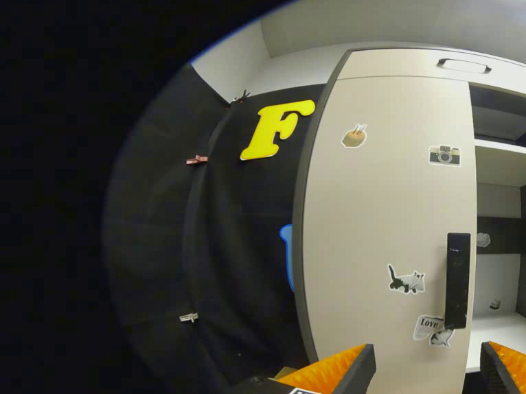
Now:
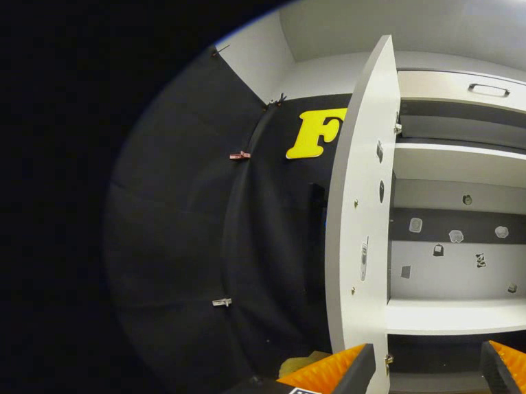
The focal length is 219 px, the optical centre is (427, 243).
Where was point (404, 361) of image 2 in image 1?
hidden
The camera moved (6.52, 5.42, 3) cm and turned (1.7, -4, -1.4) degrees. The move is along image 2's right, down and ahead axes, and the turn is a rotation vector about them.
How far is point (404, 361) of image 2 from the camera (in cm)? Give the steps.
Same point in image 1: hidden, so can't triangulate
Estimated depth ≈ 61.4 cm
